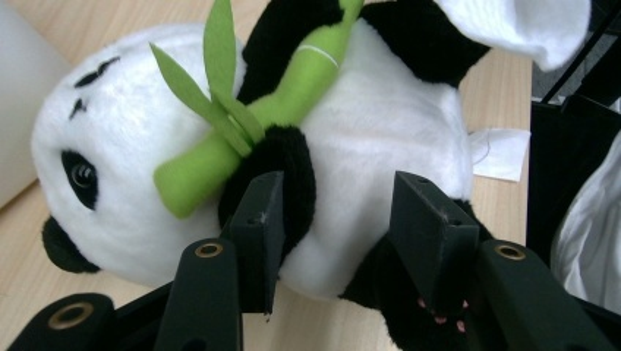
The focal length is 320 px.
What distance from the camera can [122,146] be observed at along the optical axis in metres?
0.123

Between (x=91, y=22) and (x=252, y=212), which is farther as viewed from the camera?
(x=91, y=22)

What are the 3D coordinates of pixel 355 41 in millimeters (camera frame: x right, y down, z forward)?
(20, -60, 141)

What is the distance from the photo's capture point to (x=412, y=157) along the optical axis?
0.111 meters

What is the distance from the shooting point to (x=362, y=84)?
13.5cm

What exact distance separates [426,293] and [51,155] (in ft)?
0.492

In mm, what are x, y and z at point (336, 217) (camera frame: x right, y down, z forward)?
(10, 16, 125)

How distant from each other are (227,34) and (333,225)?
87 mm

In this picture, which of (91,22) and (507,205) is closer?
(507,205)

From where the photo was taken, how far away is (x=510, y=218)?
0.212m

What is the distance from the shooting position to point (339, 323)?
0.635 ft

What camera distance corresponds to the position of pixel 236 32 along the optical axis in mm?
266

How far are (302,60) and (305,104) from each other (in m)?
0.017

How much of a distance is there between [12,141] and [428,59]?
9.27 inches

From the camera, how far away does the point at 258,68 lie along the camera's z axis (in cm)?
14.0

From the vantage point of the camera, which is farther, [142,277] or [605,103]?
[605,103]

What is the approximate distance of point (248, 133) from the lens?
12.0 centimetres
